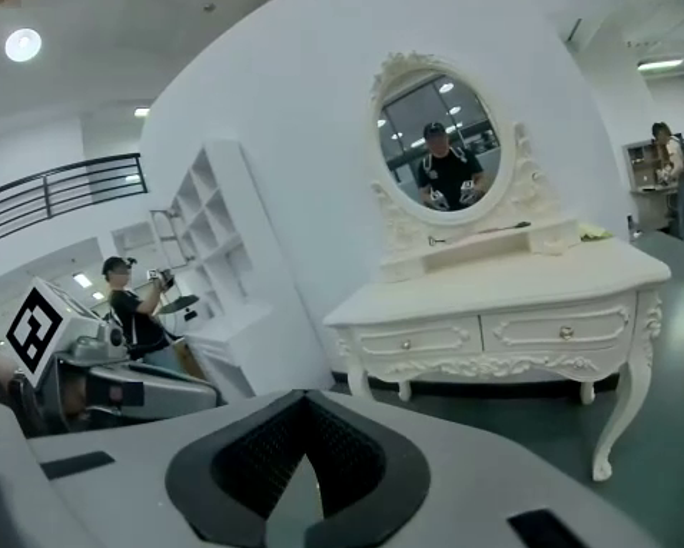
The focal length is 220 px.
- Given 6 ft, is the point at [332, 308] nearer the camera than that?
a. Yes b. No
- a.
- Depth reading at the point at [135, 125]?
a. 6.7 ft b. 4.1 ft
- a.
- Looking at this photo, is the point at [299, 326] or the point at [211, 392] farther from where the picture was taken?
a. the point at [299, 326] b. the point at [211, 392]
- a.
- From where the camera stands, is the point at [243, 153] or the point at [185, 193] closer?
a. the point at [185, 193] b. the point at [243, 153]
- b.
- Work out how far the point at [211, 392] is from the point at [468, 173].
a. 5.3 ft b. 3.1 ft c. 9.0 ft d. 15.4 ft
- b.
